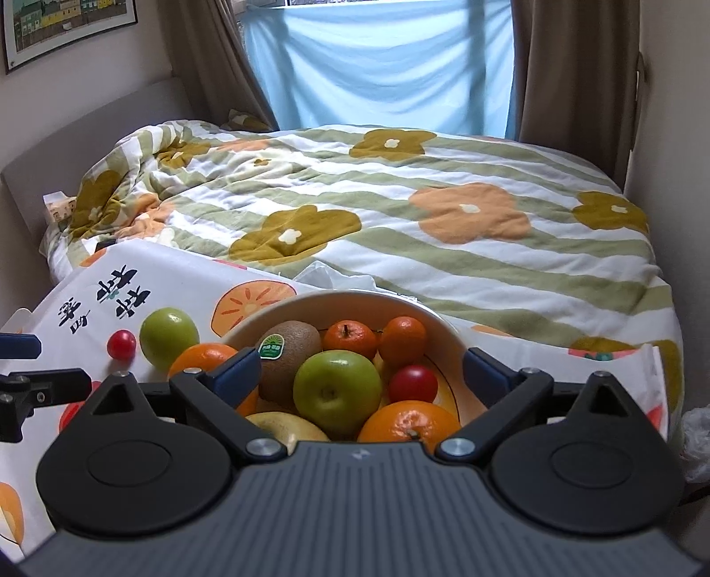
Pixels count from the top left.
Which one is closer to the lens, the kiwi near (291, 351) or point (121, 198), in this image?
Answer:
The kiwi near (291, 351)
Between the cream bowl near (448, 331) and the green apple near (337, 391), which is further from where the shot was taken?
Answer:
The cream bowl
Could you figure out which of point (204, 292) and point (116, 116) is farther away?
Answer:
Point (116, 116)
